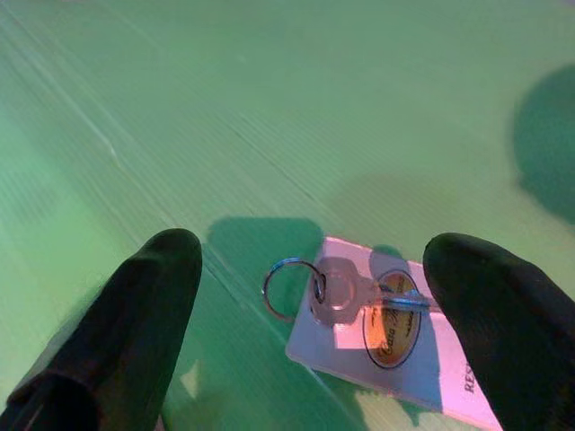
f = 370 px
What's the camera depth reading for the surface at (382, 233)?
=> about 0.150 metres
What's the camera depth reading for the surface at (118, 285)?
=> about 0.069 metres
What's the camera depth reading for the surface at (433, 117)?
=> about 0.183 metres
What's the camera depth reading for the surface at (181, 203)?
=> about 0.162 metres
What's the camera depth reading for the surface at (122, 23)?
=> about 0.229 metres
